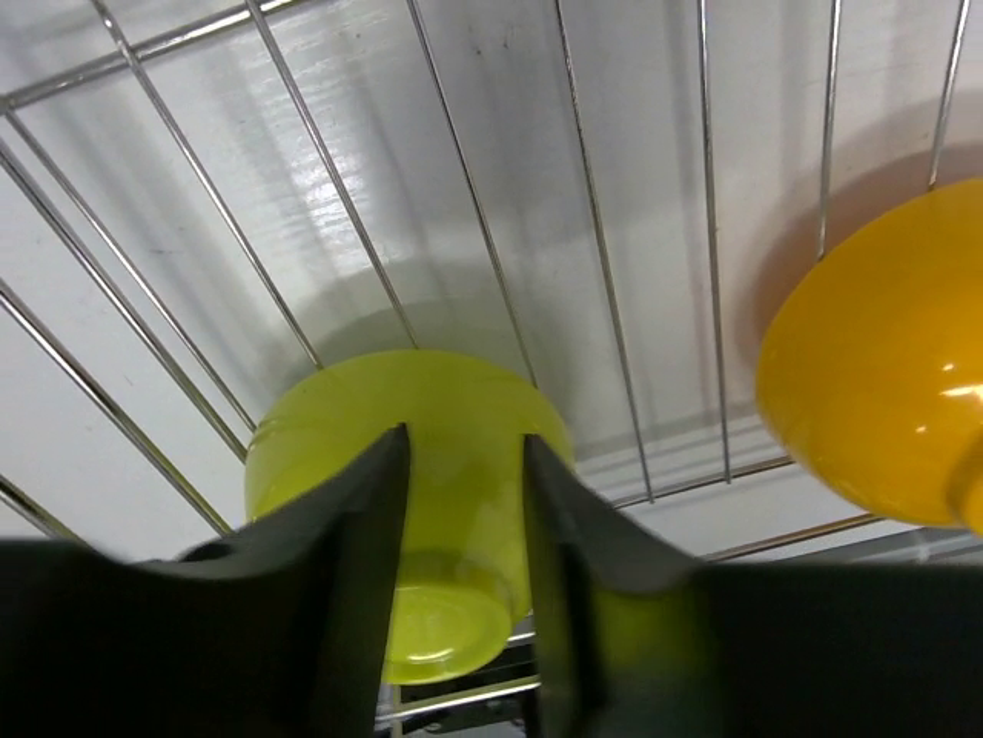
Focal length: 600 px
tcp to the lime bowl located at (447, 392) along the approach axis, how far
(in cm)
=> 2.2
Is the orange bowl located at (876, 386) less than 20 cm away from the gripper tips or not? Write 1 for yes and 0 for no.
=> 1
